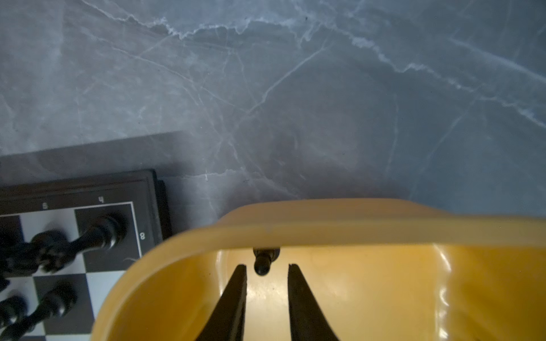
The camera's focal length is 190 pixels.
The approach depth from the fingertips to the yellow plastic tray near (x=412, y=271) is about 0.3 in.
Along the tool axis, the small black pawn near (x=103, y=235) sits beyond the tool tip by 0.4 in.
Taken left-right from the claw, the small black pawn near (x=103, y=235) is located 3.2 in left.
